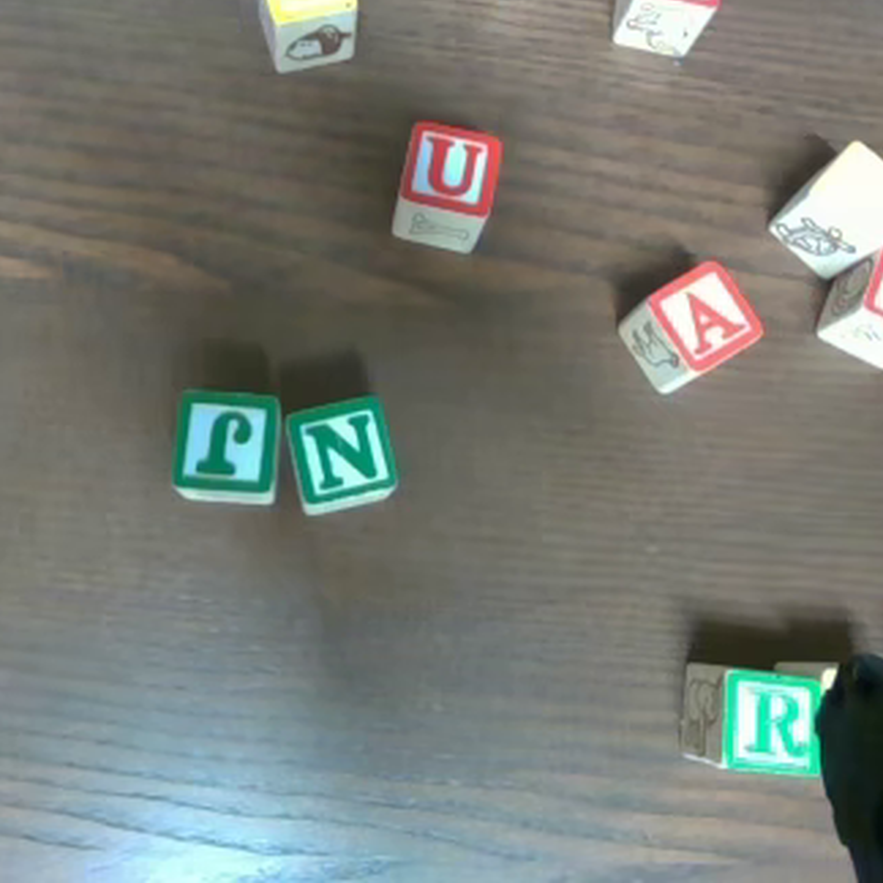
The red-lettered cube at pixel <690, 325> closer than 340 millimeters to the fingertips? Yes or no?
yes
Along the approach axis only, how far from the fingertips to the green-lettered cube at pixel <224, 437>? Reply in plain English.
Close to 163 millimeters.
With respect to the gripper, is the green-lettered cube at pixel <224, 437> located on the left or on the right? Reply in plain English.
Pretty sure it's left.
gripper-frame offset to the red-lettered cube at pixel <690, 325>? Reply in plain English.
You'd move 103 millimeters right, 34 millimeters down and 195 millimeters forward.
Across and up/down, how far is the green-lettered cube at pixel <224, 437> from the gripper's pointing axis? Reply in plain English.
Shift 44 millimeters left and 57 millimeters down.
